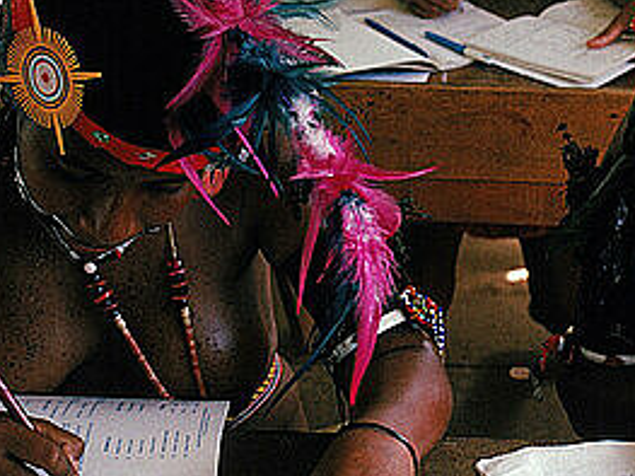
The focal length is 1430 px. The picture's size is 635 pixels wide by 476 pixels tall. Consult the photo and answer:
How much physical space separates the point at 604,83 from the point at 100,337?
43.6 inches

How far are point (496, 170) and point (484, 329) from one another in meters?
0.73

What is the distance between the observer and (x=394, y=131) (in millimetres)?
2387

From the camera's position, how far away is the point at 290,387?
5.41 feet

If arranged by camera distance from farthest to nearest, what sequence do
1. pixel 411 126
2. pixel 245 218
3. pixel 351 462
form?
pixel 411 126 > pixel 245 218 > pixel 351 462

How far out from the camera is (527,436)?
8.65ft

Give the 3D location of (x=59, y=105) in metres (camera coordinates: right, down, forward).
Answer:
(-0.21, -0.11, 1.18)

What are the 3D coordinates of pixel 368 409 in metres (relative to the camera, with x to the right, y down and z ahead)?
(0.05, 0.15, 1.29)

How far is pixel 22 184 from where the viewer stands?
1372mm

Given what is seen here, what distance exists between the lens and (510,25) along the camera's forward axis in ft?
8.22

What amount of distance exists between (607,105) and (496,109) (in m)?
0.18

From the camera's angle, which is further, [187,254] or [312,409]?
[312,409]

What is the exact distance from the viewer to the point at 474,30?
98.4 inches

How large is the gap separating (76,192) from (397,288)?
321 mm

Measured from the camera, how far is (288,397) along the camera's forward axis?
166cm

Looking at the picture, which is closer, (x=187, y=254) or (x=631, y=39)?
(x=187, y=254)

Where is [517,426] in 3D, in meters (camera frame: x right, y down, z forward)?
(0.38, 0.36, 2.69)

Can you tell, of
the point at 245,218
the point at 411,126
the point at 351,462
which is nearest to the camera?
the point at 351,462

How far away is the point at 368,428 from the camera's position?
126 cm

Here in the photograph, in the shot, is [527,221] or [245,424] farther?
[527,221]

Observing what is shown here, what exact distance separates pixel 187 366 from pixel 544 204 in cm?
113

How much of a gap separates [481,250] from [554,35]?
103cm

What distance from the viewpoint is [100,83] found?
1.17 metres
